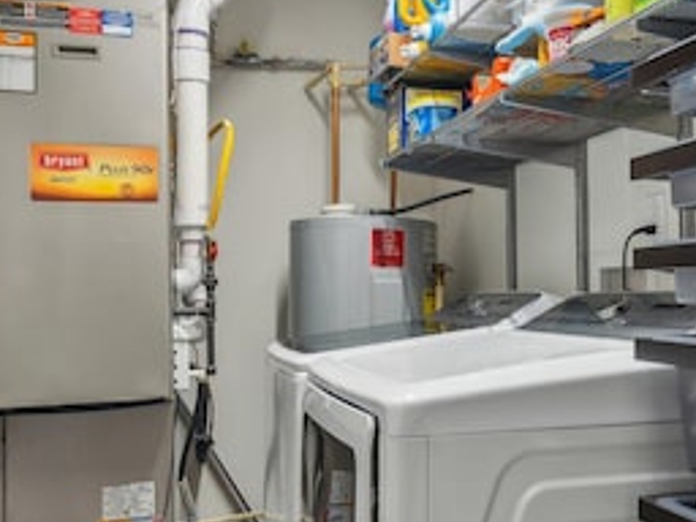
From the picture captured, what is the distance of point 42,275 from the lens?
245cm

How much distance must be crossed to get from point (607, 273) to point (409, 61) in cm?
97

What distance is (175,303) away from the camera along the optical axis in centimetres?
285

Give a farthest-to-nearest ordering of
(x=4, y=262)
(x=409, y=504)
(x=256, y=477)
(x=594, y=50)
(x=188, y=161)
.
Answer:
(x=256, y=477)
(x=188, y=161)
(x=4, y=262)
(x=594, y=50)
(x=409, y=504)

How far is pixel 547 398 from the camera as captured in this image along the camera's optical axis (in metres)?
1.12

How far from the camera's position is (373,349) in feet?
5.79

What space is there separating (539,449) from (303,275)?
196 centimetres

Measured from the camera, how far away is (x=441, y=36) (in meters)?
2.33

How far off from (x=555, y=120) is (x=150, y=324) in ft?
4.37

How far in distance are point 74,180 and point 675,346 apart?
1.94m

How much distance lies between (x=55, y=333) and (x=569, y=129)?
5.22 feet

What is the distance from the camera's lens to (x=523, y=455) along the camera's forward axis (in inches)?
43.4

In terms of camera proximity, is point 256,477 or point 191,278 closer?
point 191,278

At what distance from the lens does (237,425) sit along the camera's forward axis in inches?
136

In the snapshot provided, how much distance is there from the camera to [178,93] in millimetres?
2909

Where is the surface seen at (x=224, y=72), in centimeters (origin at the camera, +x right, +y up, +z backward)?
(-51, 79, -357)

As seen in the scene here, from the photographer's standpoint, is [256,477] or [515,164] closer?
[515,164]

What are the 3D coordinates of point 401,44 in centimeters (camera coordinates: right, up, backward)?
(18, 69, -269)

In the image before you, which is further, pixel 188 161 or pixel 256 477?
pixel 256 477

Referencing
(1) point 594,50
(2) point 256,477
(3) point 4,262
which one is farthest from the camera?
(2) point 256,477

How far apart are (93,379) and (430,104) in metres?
1.35

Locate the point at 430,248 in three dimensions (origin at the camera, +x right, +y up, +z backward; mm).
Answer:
(324, 41, -3082)

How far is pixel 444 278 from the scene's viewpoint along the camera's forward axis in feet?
11.6
